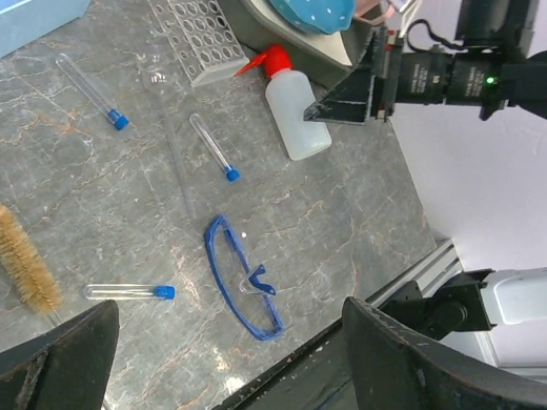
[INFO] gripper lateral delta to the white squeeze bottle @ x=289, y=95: 73 mm to the right
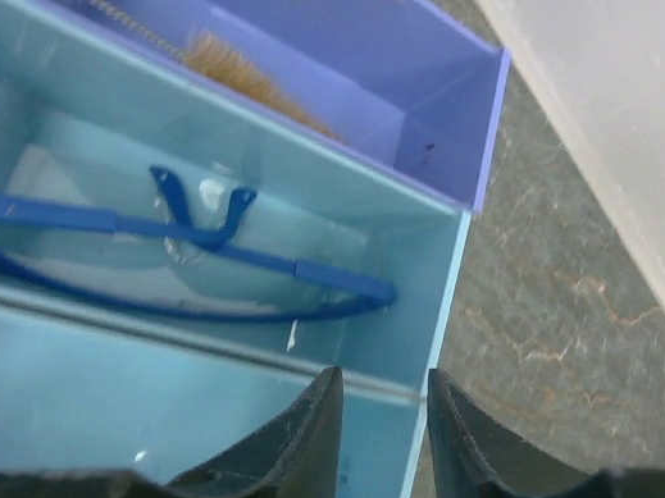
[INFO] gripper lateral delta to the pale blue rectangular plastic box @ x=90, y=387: 113 mm to the left
